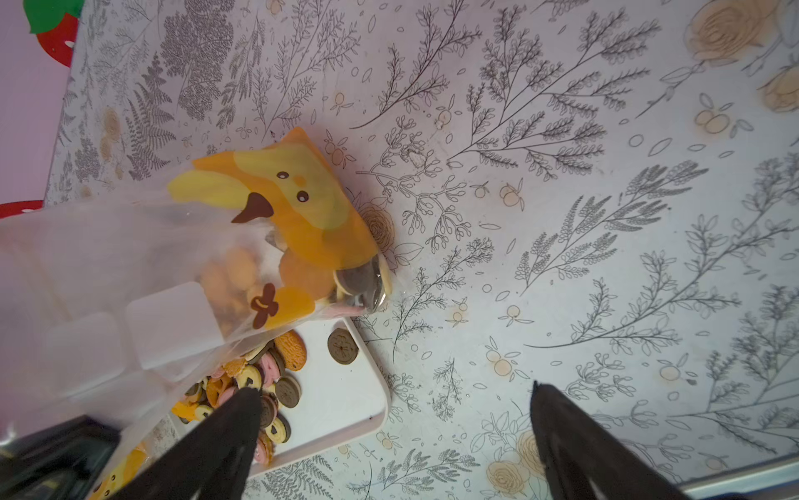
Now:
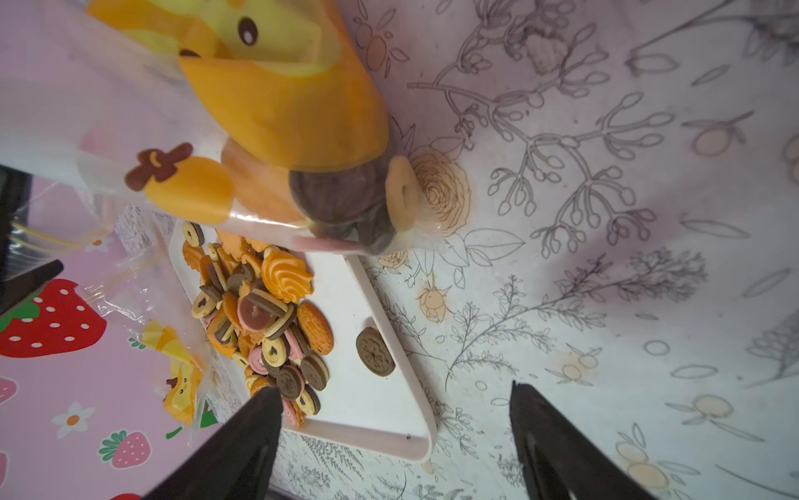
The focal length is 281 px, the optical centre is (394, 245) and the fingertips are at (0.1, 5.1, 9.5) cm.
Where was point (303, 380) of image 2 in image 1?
[276, 406]
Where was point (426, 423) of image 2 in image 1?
[384, 394]
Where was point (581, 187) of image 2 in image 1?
[441, 216]
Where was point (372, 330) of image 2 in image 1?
[340, 329]
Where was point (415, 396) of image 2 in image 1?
[375, 373]
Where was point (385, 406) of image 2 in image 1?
[349, 395]
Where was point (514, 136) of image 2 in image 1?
[410, 195]
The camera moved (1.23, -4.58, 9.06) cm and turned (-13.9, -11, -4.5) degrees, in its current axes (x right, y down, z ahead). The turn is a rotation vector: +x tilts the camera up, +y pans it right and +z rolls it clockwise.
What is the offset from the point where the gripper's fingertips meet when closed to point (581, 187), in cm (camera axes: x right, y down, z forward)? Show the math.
In image 1: (441, 216)
Lens distortion: small
Without the rotation = (441, 216) rotated by (13.9, 11, 4.5) degrees = (509, 147)
Shift in x = 509 - 581 = -72 px
Pixels from centre = 509 - 394 = 115 px
Depth = (focal length * move right - pixels from centre * move ahead) / shift = (281 * 1.23 - 115 * 9.06) / (-72) = (345.63 - 1041.9) / (-72) = -696.27 / (-72) = 9.7 cm
Right of the camera ≈ 6.5 cm
Down from the camera ≈ -1.8 cm
From the fingertips = (right, down, depth) - fingertips = (6.5, -1.8, 9.7) - (0.1, 5.1, 9.5) = (6.4, -6.9, 0.2) cm
Between the fingers? no
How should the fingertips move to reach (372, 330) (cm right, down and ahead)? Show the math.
In image 1: (340, 329)
Lens distortion: small
Without the rotation = (340, 329) rotated by (13.9, 11, 4.5) degrees = (392, 255)
Shift in y = 255 - 330 = -75 px
Pixels from centre = 255 - 245 = 10 px
Depth = (focal length * move down - pixels from centre * move ahead) / shift = (281 * (-4.58) - 10 * 9.06) / (-75) = (-1286.98 - 90.6) / (-75) = -1377.58 / (-75) = 18.4 cm
Right of the camera ≈ -1.4 cm
Down from the camera ≈ 5.2 cm
From the fingertips = (right, down, depth) - fingertips = (-1.4, 5.2, 18.4) - (0.1, 5.1, 9.5) = (-1.5, 0.1, 8.9) cm
Between the fingers? no
